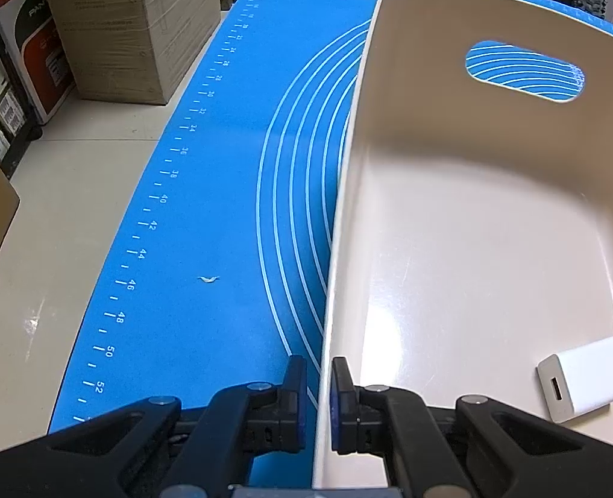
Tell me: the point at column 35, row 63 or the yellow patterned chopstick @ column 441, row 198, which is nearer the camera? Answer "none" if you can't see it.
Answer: none
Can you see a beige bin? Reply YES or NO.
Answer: YES
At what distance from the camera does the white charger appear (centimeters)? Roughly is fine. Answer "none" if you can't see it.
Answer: 19cm
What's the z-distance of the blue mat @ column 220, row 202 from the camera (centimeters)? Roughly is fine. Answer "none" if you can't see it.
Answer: 27cm
